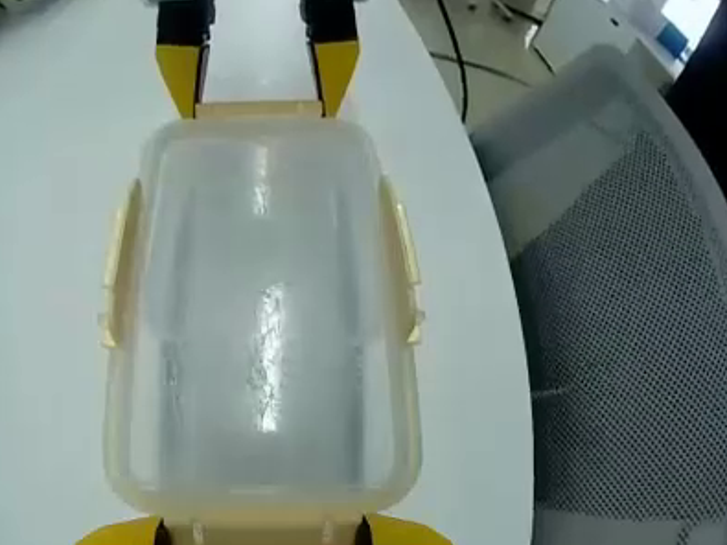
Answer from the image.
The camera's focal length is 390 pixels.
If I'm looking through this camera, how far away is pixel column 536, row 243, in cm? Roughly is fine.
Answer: 31 centimetres.
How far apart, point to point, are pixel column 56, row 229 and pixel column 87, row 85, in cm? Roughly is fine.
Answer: 18 centimetres.
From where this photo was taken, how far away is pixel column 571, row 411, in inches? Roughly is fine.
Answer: 10 inches.
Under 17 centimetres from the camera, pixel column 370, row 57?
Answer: No.
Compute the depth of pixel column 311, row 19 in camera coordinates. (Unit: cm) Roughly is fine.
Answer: 15 centimetres.
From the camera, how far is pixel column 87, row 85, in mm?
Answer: 278 millimetres.
